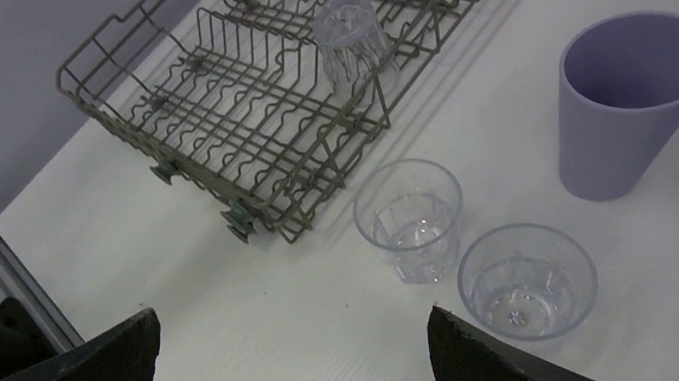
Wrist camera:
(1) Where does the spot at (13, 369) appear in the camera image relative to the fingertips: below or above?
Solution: below
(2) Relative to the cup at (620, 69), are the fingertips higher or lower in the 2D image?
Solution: lower
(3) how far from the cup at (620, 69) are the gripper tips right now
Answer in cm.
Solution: 34.5 centimeters
